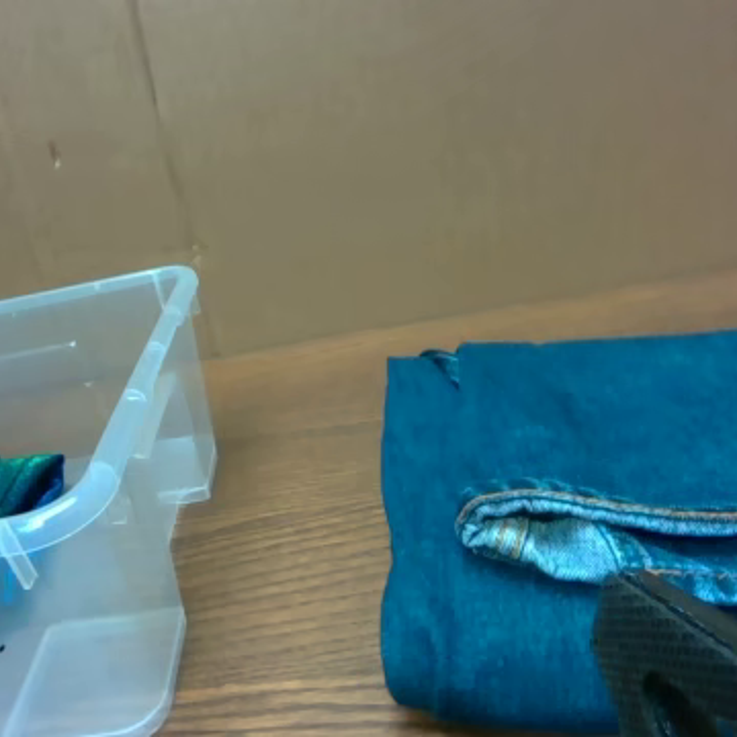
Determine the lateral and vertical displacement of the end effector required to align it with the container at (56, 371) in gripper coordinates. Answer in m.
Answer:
0.167 m left; 0.131 m down
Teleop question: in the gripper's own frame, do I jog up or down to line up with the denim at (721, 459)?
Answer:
down
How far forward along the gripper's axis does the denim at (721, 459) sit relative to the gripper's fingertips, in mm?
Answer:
192 mm
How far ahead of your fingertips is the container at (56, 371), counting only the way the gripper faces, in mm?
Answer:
360 mm
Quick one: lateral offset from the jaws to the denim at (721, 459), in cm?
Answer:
20.3 cm right
